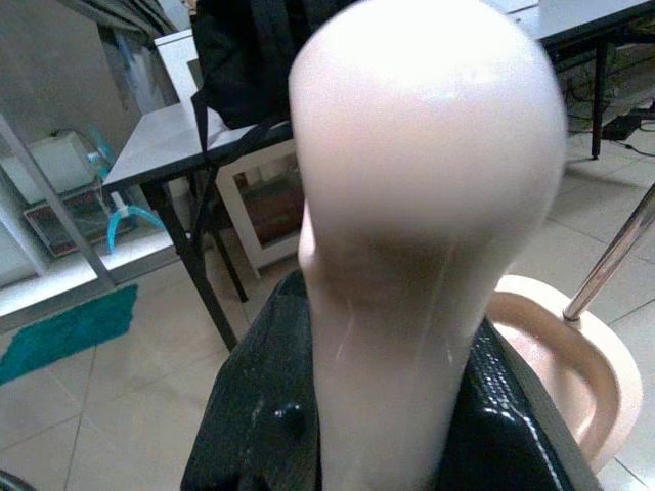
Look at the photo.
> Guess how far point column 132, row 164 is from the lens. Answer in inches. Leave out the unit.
27.7
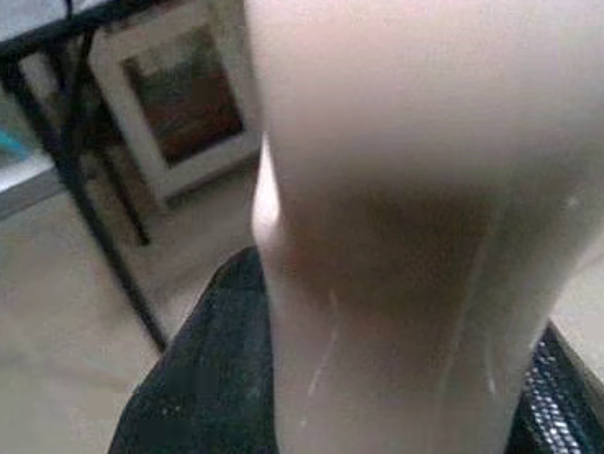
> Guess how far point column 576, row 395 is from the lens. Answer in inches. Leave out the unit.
2.5
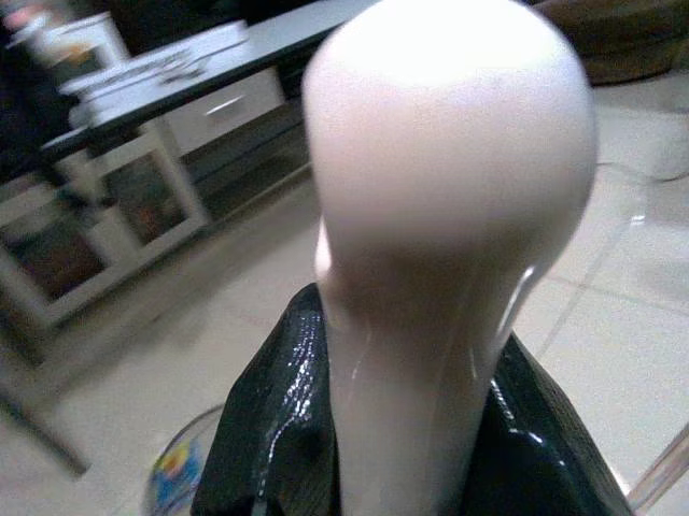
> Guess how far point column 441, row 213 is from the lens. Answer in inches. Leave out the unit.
2.7
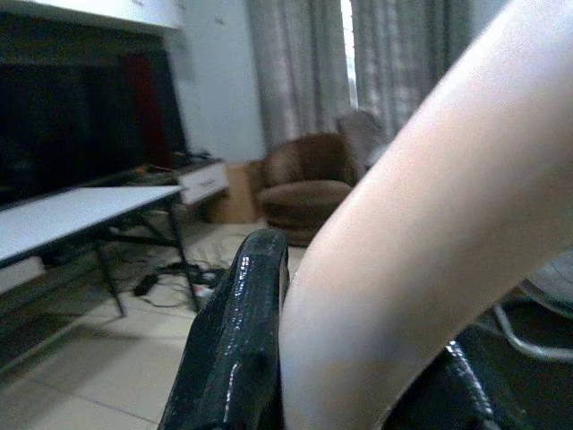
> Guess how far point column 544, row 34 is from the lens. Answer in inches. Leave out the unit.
2.6
